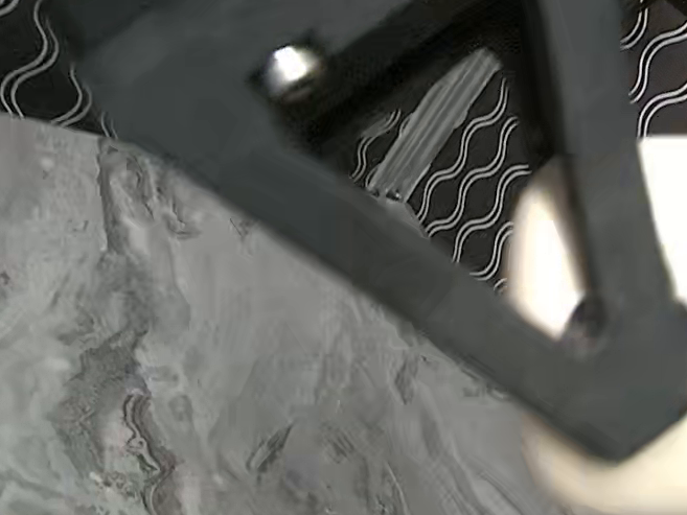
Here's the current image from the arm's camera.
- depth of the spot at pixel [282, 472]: 47.2 cm
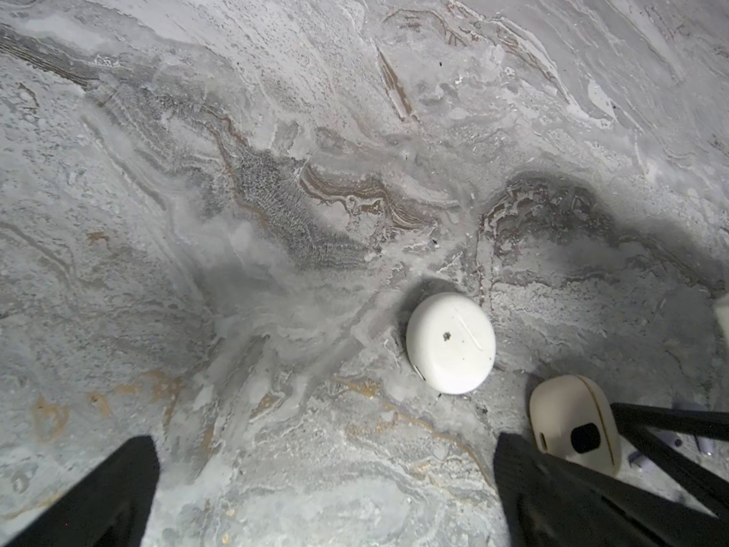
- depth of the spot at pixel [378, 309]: 19.9 cm
